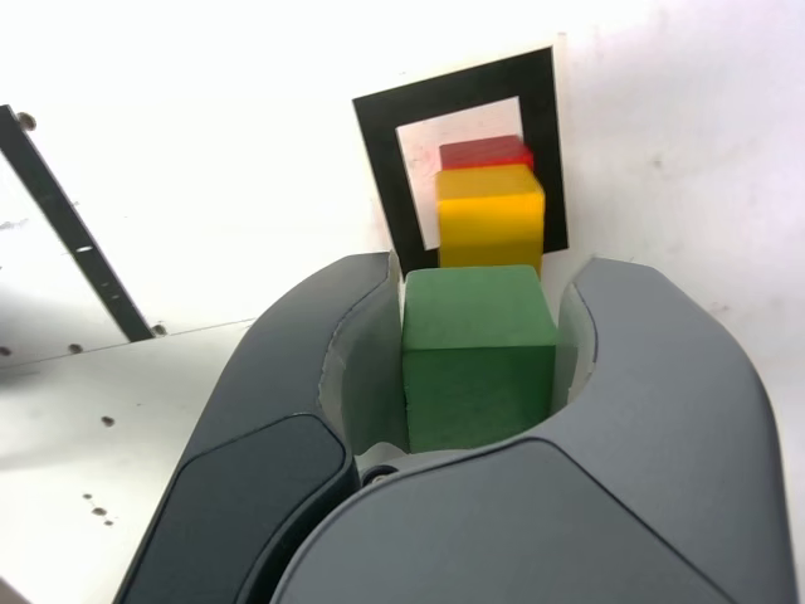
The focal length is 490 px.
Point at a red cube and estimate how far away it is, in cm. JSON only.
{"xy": [501, 150], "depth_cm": 22.7}
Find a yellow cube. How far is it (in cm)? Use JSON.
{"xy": [491, 206], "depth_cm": 18.1}
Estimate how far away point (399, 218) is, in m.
0.27
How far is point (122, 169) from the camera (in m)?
0.26
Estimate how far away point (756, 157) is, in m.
0.25
